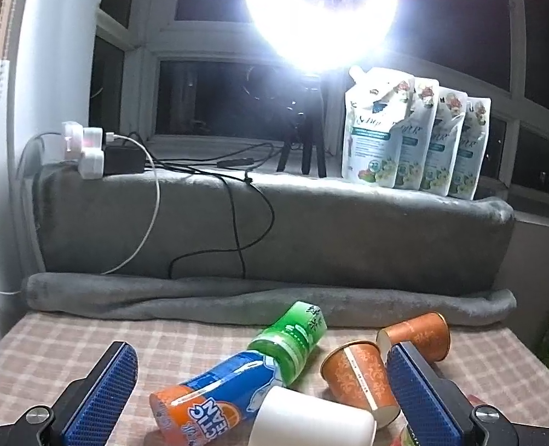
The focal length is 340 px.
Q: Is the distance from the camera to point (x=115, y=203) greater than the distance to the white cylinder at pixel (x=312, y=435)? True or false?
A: true
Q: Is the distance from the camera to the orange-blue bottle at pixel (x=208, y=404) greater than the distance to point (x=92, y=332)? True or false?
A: false
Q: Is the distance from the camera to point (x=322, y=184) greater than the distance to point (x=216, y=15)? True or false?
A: false
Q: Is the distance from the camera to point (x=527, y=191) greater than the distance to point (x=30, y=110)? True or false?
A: true
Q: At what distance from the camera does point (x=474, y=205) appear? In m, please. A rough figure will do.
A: It's roughly 0.52 meters from the lens.
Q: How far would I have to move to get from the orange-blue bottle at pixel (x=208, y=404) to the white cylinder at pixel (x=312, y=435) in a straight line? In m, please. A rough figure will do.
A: ~0.09 meters
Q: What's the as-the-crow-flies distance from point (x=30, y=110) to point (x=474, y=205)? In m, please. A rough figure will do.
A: Looks like 0.78 meters.
